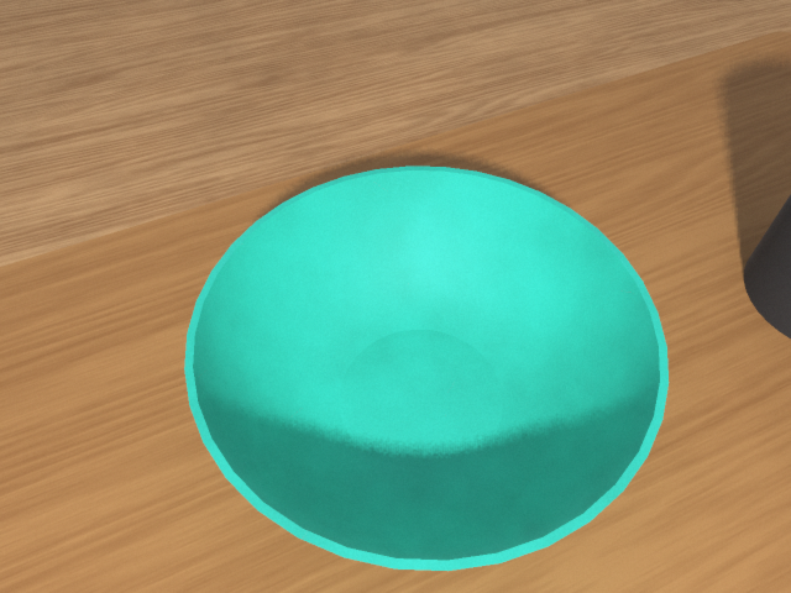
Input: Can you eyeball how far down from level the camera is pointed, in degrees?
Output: 52 degrees
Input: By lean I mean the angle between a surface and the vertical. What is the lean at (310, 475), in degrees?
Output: 45 degrees
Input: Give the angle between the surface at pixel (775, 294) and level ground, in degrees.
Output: 90 degrees
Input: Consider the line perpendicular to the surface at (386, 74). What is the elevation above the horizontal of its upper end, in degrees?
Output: 90 degrees
